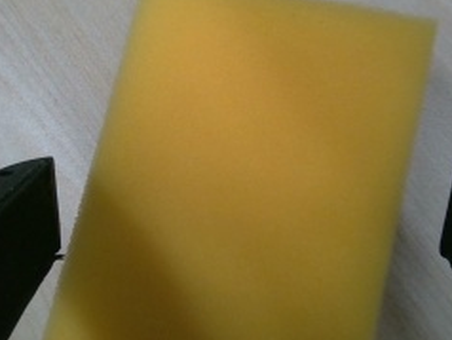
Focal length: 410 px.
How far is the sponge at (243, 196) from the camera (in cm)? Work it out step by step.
Actual size ~ 7.0 cm
Edge pixels: (94, 167), (394, 227)
Apparent size = sqrt((394 - 94)**2 + (227 - 167)**2) = 306 px
Depth = focal length * actual size / apparent size = 410 * 7.0 / 306 = 9.4 cm
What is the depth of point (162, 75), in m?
0.099
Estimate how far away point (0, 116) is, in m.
0.133
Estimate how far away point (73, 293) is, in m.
0.096
